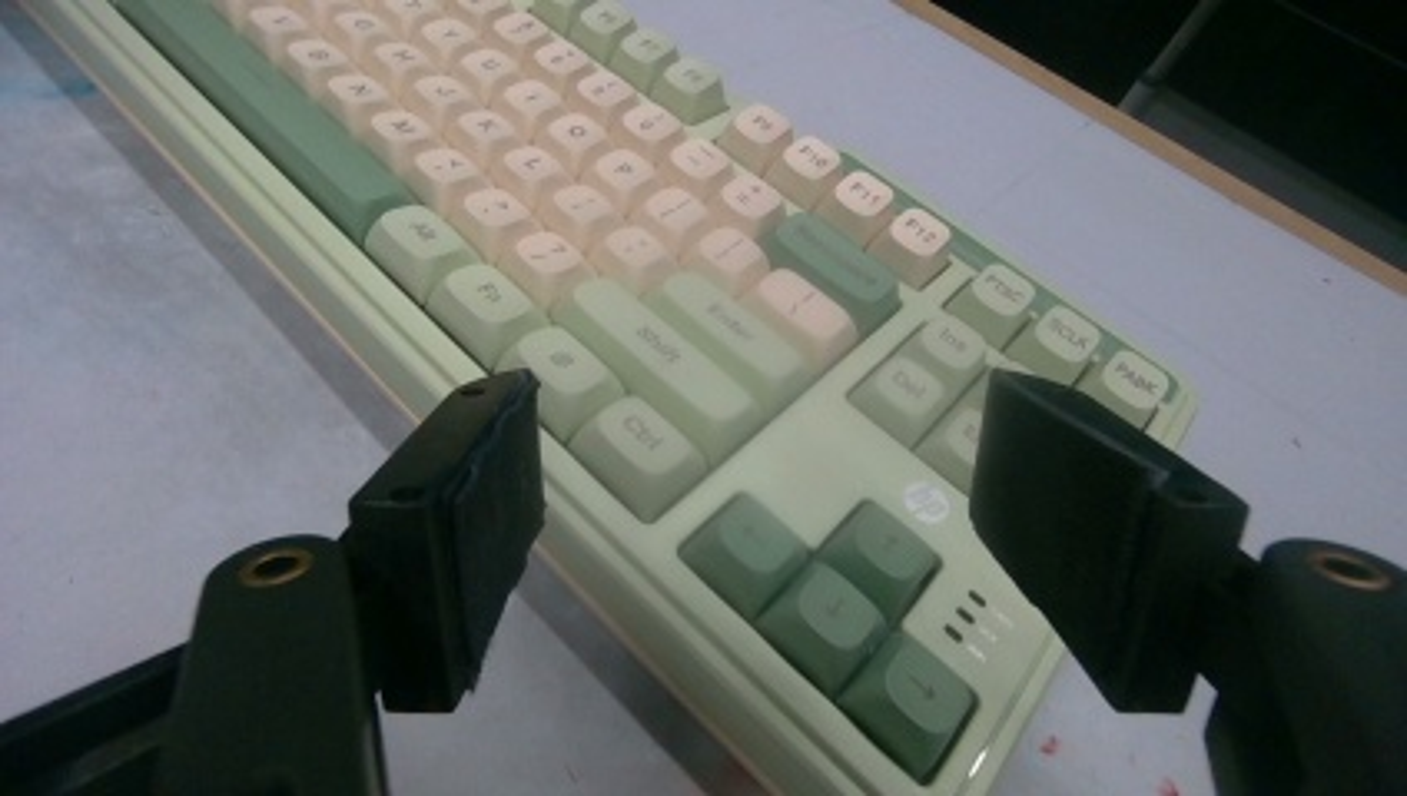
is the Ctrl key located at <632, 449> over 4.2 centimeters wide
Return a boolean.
false
